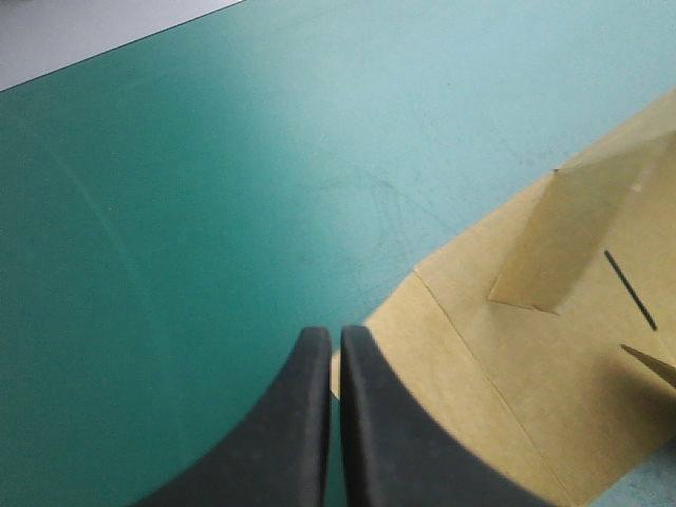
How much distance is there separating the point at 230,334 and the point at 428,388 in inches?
5.43

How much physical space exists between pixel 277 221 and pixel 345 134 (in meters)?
0.091

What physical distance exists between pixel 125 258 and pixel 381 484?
0.370 metres

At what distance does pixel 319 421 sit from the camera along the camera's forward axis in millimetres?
82

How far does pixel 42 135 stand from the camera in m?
0.447

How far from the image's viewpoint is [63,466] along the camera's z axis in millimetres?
342

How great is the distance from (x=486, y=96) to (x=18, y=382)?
0.403 meters

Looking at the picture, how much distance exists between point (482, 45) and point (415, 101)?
0.076 metres

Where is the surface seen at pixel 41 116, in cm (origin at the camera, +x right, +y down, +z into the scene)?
(-25.1, -9.6, 45.5)

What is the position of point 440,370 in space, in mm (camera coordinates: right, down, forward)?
(69, 91, 333)

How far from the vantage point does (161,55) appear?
1.544ft

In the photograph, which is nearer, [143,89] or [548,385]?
[548,385]

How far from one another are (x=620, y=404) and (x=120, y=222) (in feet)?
1.203

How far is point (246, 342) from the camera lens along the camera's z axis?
360 millimetres

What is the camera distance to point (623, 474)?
12.07 inches

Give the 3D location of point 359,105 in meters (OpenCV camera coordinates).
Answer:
(0.022, -0.100, 0.428)

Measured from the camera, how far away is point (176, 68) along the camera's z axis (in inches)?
18.26

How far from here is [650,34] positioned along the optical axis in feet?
1.360

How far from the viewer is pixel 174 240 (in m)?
0.396

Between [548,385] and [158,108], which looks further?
[158,108]
